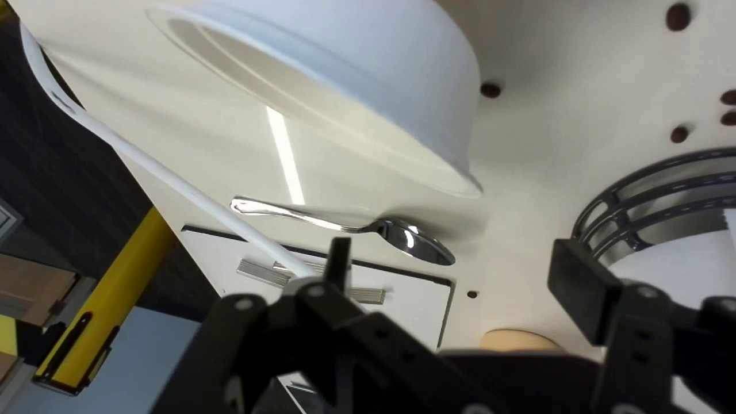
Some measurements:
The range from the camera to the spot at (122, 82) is 311 millimetres.
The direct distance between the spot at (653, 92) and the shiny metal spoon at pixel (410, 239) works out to 196 millimetres.
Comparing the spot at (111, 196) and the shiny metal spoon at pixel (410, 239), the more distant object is the spot at (111, 196).
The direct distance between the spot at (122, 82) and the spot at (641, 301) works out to 345 millimetres.
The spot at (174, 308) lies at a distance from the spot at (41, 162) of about 1481 millimetres.
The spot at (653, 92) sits 225 millimetres from the camera.
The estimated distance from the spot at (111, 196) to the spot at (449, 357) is 2130 millimetres.
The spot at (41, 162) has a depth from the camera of 1783 millimetres.
